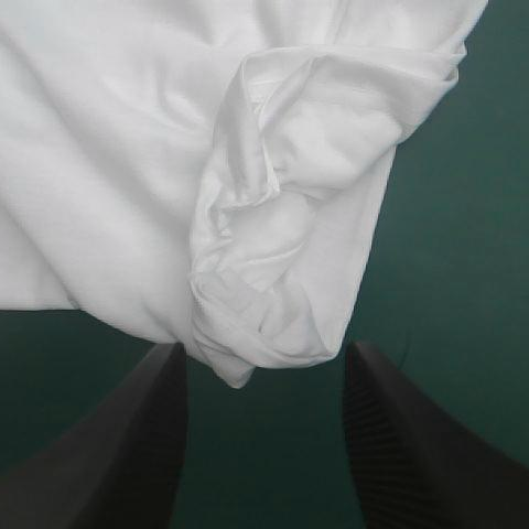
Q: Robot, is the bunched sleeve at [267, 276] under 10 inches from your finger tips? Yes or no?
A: Yes
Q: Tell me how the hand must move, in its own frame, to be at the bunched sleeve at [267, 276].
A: 0.2 inches right, then 1.2 inches down, then 4.9 inches forward
